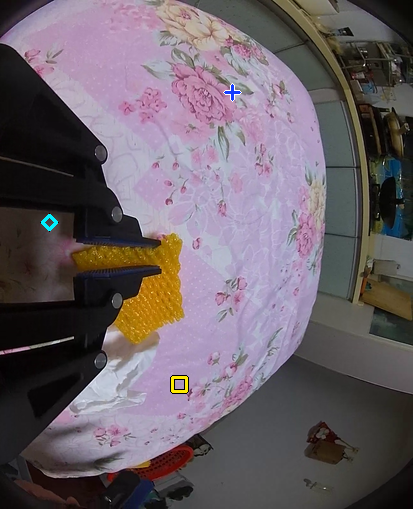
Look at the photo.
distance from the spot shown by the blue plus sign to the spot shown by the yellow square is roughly thirty-three centimetres
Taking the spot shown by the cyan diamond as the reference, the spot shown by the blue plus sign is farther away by seven centimetres.
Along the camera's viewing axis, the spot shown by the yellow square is eighteen centimetres out.
